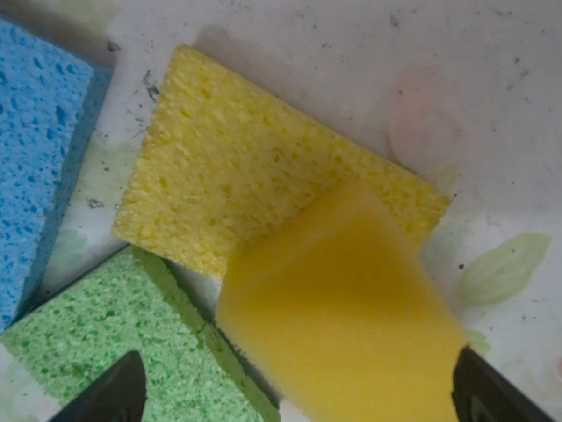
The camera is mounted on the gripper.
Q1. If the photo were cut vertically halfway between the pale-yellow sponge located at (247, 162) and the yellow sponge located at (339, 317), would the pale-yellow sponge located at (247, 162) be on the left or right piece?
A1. left

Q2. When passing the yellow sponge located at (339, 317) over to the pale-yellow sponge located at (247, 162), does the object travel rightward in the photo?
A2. no

